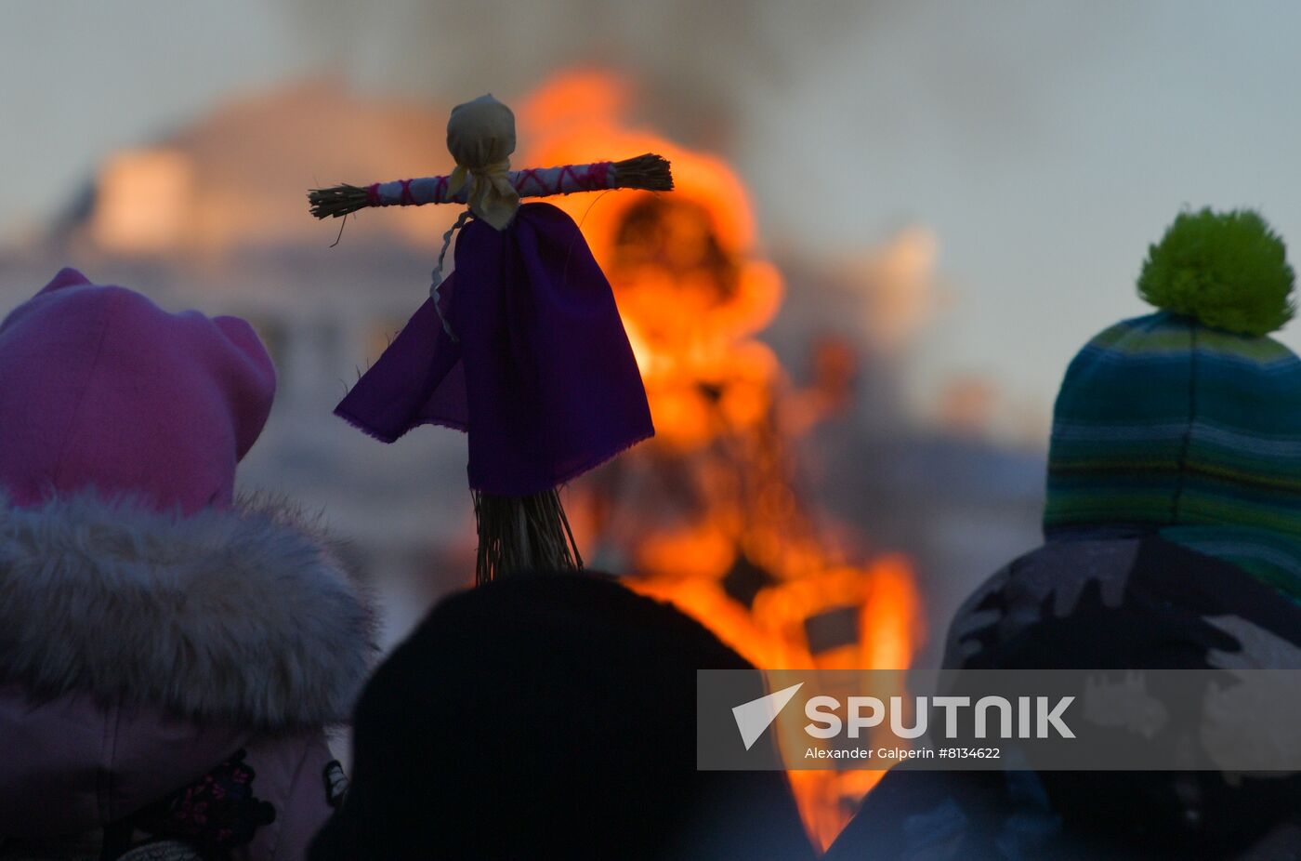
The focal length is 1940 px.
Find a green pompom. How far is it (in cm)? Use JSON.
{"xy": [1220, 272], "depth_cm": 124.1}
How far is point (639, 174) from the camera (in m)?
1.239
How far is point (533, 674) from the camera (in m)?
0.965
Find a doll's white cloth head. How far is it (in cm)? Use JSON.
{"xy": [484, 158], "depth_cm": 125.2}
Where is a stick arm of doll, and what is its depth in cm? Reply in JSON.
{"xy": [520, 181], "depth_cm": 126.7}
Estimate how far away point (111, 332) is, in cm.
126.6
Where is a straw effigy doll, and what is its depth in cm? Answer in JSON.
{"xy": [507, 337], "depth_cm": 127.4}
